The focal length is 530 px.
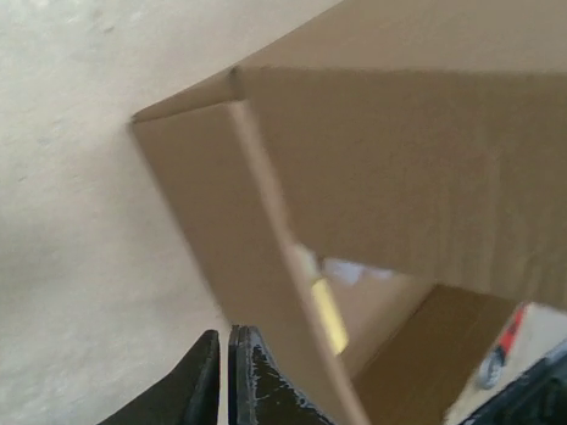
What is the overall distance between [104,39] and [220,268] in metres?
0.095

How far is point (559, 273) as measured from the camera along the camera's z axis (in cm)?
12.4

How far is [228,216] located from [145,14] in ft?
0.283

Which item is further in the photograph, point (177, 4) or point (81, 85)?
point (177, 4)

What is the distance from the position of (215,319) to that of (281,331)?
0.036 metres

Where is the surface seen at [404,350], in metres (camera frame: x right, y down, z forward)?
(0.068, 0.078, 0.294)

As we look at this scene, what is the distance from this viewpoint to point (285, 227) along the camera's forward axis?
0.562 feet

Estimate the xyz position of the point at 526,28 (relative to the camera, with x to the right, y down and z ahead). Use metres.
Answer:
(0.057, -0.043, 0.129)

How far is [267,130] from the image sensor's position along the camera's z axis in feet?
0.520

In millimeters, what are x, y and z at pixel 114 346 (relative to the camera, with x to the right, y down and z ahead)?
(-63, 50, 189)

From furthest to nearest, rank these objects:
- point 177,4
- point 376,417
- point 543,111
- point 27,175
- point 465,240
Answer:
1. point 376,417
2. point 177,4
3. point 27,175
4. point 465,240
5. point 543,111

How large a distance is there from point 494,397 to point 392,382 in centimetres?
20.6

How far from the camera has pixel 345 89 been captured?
135mm

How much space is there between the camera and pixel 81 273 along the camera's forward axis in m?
0.181

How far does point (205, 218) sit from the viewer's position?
0.196 meters

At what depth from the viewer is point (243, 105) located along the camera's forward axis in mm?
156

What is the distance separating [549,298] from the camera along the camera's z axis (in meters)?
0.128

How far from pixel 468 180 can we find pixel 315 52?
0.189 ft

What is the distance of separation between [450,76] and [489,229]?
0.038 metres

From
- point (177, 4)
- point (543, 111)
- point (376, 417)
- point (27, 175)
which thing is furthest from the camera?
point (376, 417)

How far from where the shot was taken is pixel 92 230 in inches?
7.25

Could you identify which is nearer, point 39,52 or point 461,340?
point 39,52

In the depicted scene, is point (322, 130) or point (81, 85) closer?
point (322, 130)
